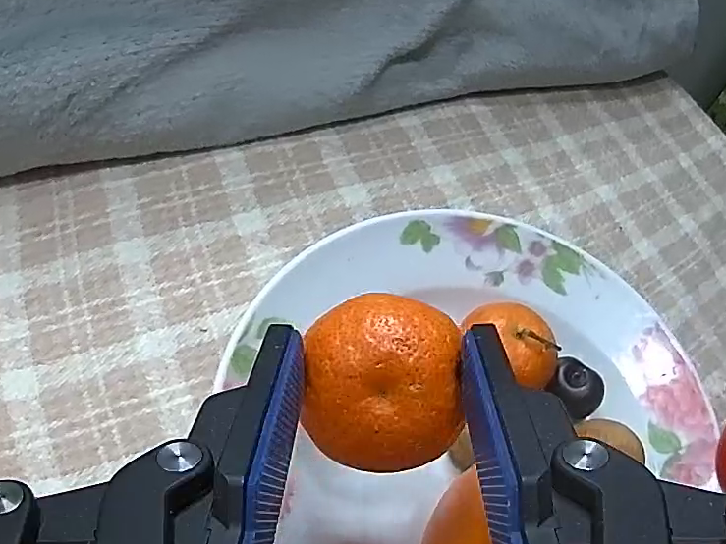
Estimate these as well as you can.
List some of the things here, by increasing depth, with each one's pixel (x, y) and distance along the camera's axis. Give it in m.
1. large orange fruit: [381, 394]; 0.115 m
2. brown round fruit: [617, 435]; 0.183 m
3. large orange fruit: [530, 348]; 0.189 m
4. dark purple fruit: [581, 389]; 0.195 m

